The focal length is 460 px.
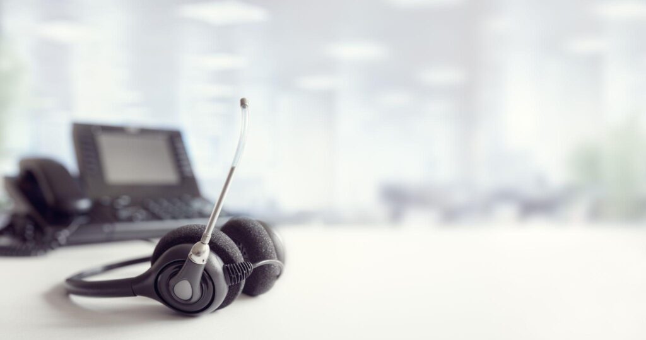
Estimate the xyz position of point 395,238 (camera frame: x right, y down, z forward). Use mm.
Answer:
(164, 156, 1049)

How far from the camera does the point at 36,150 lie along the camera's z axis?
292cm

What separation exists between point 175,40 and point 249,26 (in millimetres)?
470

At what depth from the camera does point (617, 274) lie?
0.61m

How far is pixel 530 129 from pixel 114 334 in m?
3.17

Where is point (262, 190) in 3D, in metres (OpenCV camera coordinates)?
(-0.38, 0.13, 2.95)

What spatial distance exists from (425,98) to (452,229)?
1.86m

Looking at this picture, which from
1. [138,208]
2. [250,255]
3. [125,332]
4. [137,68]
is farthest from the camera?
[137,68]

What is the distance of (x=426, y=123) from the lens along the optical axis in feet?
9.97

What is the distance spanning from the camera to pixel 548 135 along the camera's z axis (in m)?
3.09

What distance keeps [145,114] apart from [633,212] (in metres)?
3.20

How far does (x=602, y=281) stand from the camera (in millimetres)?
565

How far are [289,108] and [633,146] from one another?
2.29 m

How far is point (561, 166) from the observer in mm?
3121

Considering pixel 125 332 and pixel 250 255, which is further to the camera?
pixel 250 255

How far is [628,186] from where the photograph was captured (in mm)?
3043

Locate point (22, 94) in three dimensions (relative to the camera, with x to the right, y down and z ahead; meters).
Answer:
(-1.88, -0.47, 2.89)

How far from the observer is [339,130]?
3031 millimetres

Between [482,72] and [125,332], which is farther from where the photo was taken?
[482,72]

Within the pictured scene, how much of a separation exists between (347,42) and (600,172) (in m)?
1.91

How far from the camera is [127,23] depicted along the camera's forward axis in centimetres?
287

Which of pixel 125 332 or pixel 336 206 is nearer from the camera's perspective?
pixel 125 332

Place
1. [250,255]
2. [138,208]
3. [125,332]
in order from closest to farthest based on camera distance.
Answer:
1. [125,332]
2. [250,255]
3. [138,208]
